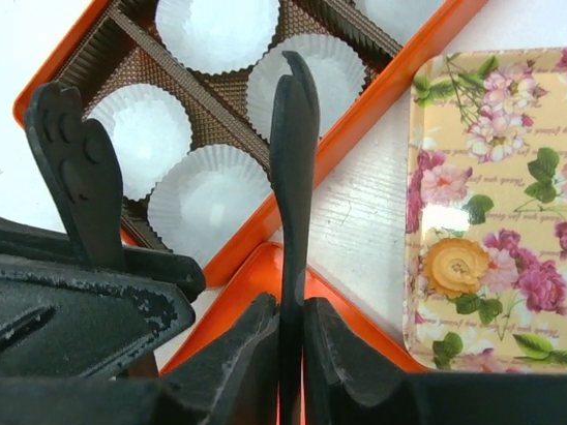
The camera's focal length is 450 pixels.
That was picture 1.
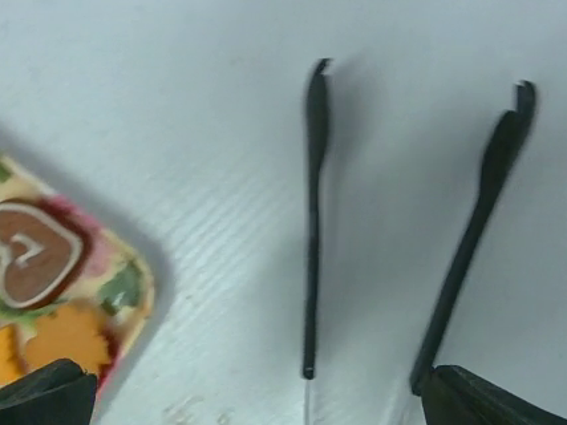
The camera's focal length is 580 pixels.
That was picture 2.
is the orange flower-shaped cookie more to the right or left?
Left
